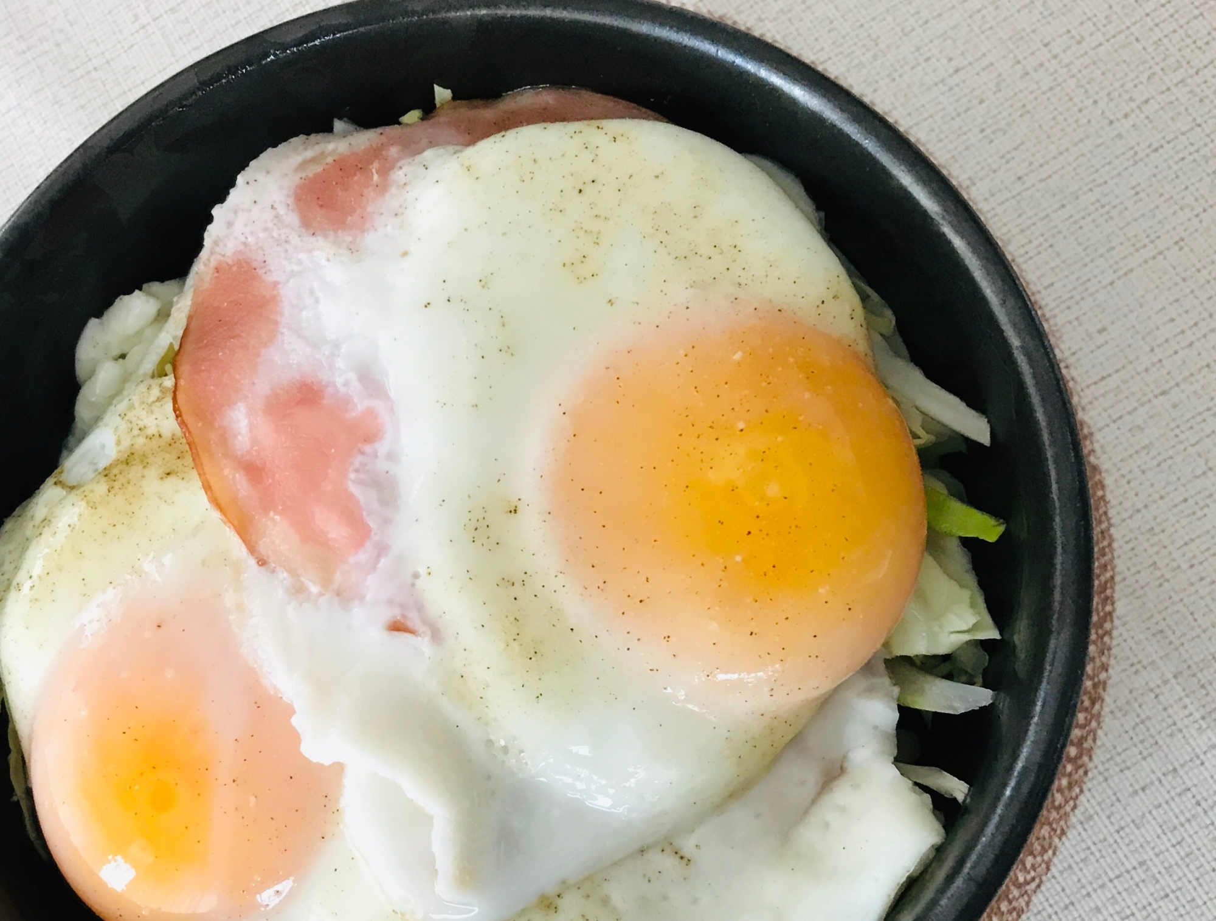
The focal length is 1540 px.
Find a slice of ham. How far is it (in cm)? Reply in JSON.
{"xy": [309, 410], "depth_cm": 16.7}
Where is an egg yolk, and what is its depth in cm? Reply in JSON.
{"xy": [739, 501], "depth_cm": 15.9}
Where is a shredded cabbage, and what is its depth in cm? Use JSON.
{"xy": [926, 394], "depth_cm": 17.6}
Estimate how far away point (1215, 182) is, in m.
0.196
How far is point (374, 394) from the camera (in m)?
0.166
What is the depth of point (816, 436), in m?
0.159
